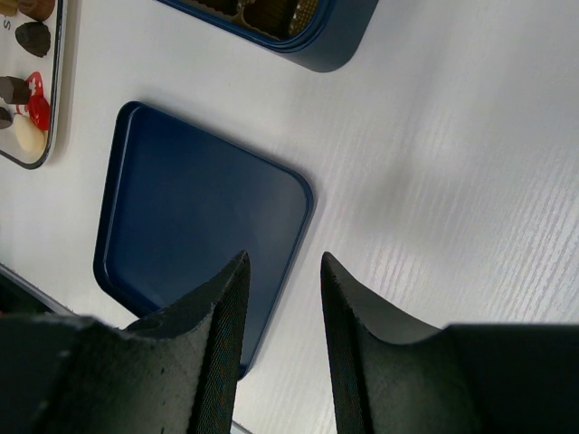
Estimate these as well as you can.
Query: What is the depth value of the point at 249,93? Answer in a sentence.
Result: Seen from the camera, the point at 249,93 lies at a depth of 24.6 centimetres.
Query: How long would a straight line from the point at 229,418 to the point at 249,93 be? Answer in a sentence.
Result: The point at 229,418 and the point at 249,93 sit about 20.6 centimetres from each other.
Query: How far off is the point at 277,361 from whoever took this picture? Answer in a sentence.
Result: The image puts the point at 277,361 at a depth of 27.7 centimetres.
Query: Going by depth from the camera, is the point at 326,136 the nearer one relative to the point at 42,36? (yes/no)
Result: yes
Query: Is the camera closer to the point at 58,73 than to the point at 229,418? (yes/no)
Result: no
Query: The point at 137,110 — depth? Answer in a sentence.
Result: The point at 137,110 lies at roughly 29.3 centimetres from the camera.
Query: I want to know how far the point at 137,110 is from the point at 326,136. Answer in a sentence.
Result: The direct distance between the point at 137,110 and the point at 326,136 works out to 16.8 centimetres.
